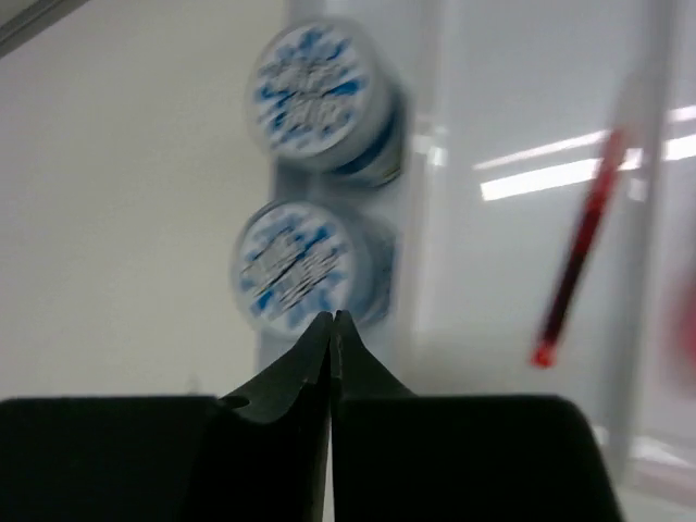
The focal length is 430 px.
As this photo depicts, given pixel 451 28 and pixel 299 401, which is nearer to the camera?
pixel 299 401

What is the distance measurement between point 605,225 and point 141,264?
308 mm

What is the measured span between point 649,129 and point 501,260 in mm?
84

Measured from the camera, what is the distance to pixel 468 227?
8.67 inches

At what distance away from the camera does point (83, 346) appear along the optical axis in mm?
361

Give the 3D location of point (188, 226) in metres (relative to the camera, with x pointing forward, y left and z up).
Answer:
(0.309, 0.116, 0.027)

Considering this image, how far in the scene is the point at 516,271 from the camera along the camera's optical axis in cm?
21.0

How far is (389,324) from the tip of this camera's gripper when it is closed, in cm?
9.3

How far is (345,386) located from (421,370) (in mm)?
157

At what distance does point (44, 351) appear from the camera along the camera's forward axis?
386mm

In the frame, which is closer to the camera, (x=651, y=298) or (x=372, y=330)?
(x=651, y=298)

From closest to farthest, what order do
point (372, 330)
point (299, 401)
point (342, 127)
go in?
point (299, 401) < point (342, 127) < point (372, 330)

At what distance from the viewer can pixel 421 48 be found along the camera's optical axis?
233 millimetres

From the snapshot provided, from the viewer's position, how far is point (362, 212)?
0.247 m

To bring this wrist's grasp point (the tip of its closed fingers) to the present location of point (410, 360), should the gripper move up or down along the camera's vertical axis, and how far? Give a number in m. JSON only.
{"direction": "down", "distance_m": 0.033}

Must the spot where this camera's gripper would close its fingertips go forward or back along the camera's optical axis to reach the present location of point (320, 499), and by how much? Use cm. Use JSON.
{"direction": "back", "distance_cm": 7.7}

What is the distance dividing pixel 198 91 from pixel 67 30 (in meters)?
0.177

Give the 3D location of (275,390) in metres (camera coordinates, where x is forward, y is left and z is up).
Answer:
(0.080, 0.014, -0.024)

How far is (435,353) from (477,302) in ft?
0.116

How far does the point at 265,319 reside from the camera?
0.193 metres

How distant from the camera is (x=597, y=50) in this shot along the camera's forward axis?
0.195 metres

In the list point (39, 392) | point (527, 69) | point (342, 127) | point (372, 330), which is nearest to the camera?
point (342, 127)

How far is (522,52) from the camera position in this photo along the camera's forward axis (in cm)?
20.9

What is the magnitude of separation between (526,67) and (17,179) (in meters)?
0.452

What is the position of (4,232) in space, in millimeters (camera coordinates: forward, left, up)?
(416, 338, 31)

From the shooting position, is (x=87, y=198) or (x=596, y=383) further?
(x=87, y=198)

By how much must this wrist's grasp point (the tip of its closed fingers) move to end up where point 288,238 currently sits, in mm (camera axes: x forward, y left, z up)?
(39, 22, 30)
